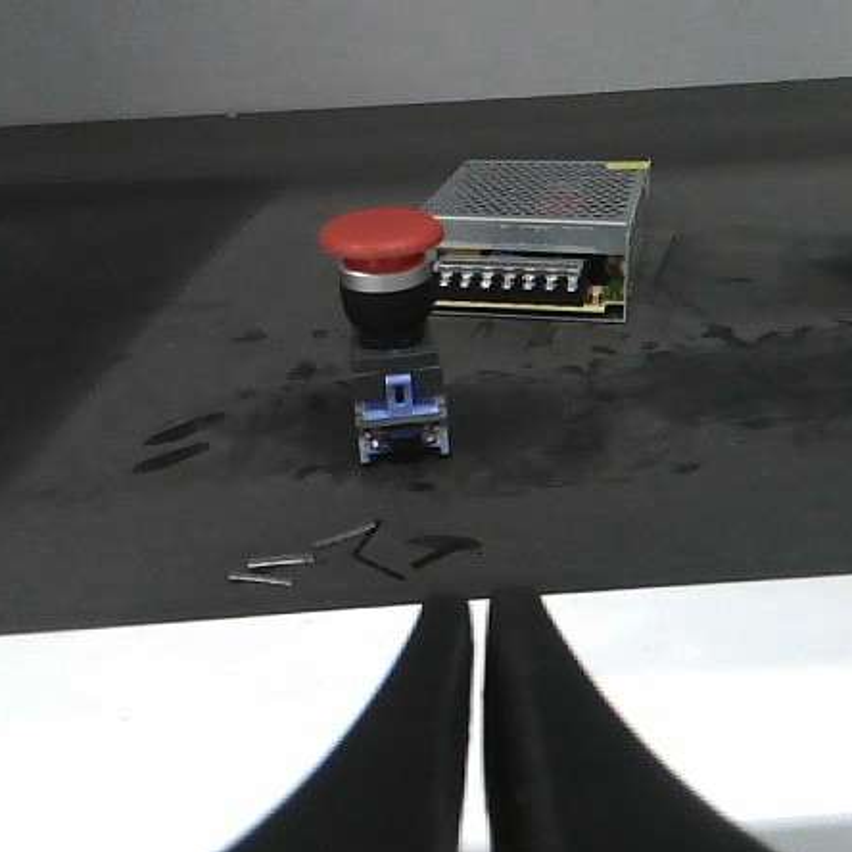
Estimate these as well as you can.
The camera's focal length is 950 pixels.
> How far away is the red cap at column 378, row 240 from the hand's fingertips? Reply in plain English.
Close to 186 mm.
